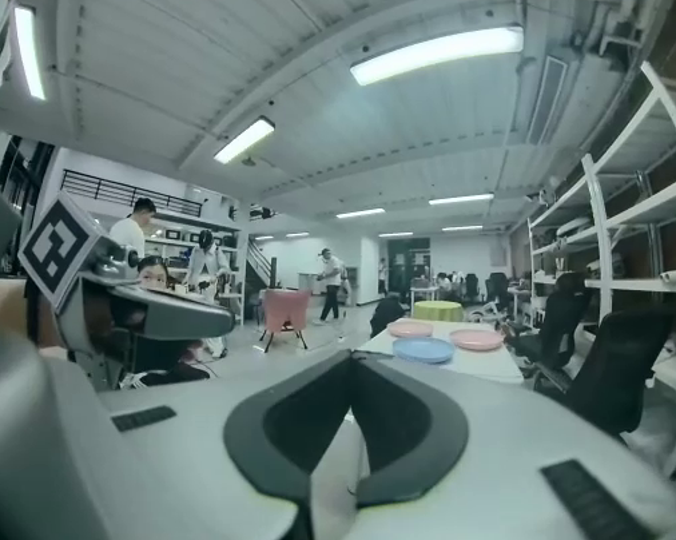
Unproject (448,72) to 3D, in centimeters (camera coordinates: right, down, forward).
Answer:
(100.0, -179.7, 118.9)

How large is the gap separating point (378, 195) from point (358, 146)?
6.582ft

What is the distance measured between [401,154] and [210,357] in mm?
3813

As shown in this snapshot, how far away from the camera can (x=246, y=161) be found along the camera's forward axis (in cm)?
243.9

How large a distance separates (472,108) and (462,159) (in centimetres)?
116.4

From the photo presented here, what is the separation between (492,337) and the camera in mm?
810

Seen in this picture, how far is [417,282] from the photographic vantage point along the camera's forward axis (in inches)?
190.52

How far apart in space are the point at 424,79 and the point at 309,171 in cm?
259.4

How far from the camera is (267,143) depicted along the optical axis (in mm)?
2624

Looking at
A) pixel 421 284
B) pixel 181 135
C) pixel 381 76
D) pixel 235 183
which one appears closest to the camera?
pixel 381 76

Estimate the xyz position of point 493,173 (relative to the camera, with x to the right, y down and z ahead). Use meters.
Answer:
(2.817, -1.713, 2.802)

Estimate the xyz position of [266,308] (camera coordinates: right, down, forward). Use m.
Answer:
(-0.975, 0.527, 2.686)

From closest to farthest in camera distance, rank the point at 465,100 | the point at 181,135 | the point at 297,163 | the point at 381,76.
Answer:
the point at 381,76 < the point at 465,100 < the point at 181,135 < the point at 297,163

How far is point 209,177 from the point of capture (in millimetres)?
3553

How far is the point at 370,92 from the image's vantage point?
1.616 m

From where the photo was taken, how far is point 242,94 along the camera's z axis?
1.538 m

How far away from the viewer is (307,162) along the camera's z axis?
10.444ft

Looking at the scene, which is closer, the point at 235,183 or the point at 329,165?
the point at 329,165

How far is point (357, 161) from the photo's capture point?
3.041 m

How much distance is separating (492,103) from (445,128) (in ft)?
2.217

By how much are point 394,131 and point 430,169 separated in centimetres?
122.4

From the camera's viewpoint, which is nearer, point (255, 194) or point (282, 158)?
point (282, 158)

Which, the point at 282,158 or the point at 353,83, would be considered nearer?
the point at 353,83
